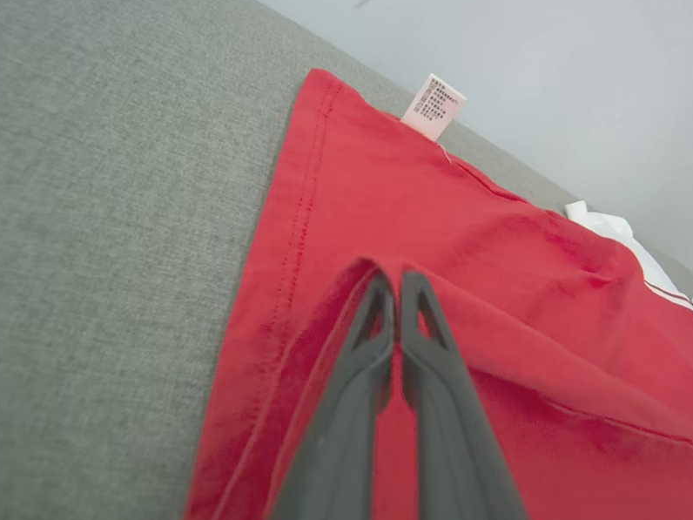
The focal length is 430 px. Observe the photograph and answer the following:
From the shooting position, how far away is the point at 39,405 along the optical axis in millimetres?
97

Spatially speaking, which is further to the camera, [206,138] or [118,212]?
[206,138]

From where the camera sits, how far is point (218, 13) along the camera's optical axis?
8.96 inches

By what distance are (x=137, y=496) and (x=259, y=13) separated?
0.249m

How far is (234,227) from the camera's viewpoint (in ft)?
0.486

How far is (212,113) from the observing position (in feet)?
0.578

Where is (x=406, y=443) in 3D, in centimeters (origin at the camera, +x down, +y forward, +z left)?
(6.2, 14.0, -2.0)

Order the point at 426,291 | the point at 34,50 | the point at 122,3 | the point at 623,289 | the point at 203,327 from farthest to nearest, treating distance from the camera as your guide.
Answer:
the point at 623,289
the point at 122,3
the point at 34,50
the point at 203,327
the point at 426,291

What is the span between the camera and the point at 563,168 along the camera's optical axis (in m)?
0.529

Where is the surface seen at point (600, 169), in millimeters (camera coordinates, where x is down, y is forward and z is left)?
(-121, 532, -337)

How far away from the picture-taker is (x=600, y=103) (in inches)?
18.28

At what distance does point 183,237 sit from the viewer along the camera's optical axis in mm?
137

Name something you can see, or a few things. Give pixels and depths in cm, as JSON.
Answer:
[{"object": "red shirt", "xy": [532, 287], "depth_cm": 21.6}]

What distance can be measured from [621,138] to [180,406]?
0.579 metres

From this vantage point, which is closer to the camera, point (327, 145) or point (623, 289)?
point (327, 145)

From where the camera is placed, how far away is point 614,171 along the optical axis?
53.5cm

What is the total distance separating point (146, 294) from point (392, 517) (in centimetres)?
9.7

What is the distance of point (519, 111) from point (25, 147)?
46.9 cm
